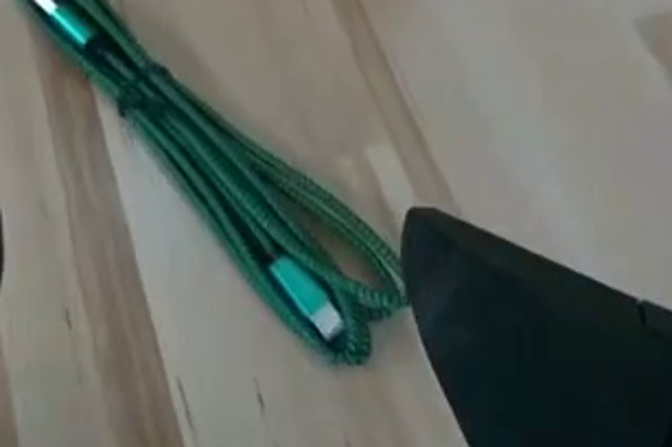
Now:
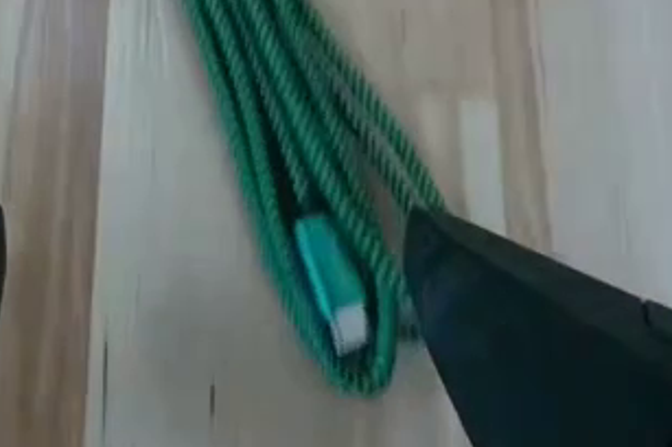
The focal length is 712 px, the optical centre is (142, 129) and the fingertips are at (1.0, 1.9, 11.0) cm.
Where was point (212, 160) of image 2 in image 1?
[212, 249]
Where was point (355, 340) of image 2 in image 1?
[335, 328]
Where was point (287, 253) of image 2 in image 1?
[270, 285]
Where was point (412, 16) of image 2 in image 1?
[311, 107]
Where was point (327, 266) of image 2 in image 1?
[298, 286]
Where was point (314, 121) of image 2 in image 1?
[260, 201]
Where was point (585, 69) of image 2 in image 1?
[450, 97]
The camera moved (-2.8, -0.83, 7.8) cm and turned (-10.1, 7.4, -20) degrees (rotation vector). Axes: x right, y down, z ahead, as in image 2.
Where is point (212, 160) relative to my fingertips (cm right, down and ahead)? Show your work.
Match in image 1: (212, 249)
Lens distortion: small
Corrected for the turn = (212, 249) rotated by (10.1, -7.4, 20) degrees = (98, 125)
Parallax in x = 98 − 212 = -114 px
Pixels from centre = 98 − 142 = -44 px
Depth = (focal length × move right − pixels from centre × move ahead) / parallax = (712 × (-2.8) − (-44) × 7.8) / (-114) = (-1993.6 − (-343.2)) / (-114) = -1650.4 / (-114) = 14.5 cm
Right of the camera = (x − centre x) × depth / focal length = (212 − 142) × 14.5 / 712 = 1.4 cm
Down from the camera = (y − centre y) × depth / focal length = (160 − 129) × 14.5 / 712 = 0.6 cm
From the fingertips = (right, down, depth) − fingertips = (1.4, 0.6, 14.5) − (1.0, 1.9, 11.0) = (0.4, -1.3, 3.5) cm
Is that point where the fingertips would close? no
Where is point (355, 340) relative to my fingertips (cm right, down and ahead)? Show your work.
Match in image 1: (335, 328)
Lens distortion: small
Corrected for the turn = (335, 328) rotated by (10.1, -7.4, 20) degrees = (182, 232)
Parallax in x = 182 − 355 = -173 px
Pixels from centre = 182 − 142 = 40 px
Depth = (focal length × move right − pixels from centre × move ahead) / parallax = (712 × (-2.8) − 40 × 7.8) / (-173) = (-1993.6 − 312) / (-173) = -2305.6 / (-173) = 13.3 cm
Right of the camera = (x − centre x) × depth / focal length = (355 − 142) × 13.3 / 712 = 4.0 cm
Down from the camera = (y − centre y) × depth / focal length = (340 − 129) × 13.3 / 712 = 3.9 cm
From the fingertips = (right, down, depth) − fingertips = (4.0, 3.9, 13.3) − (1.0, 1.9, 11.0) = (3.0, 2.0, 2.3) cm
Is that point where the fingertips would close? no
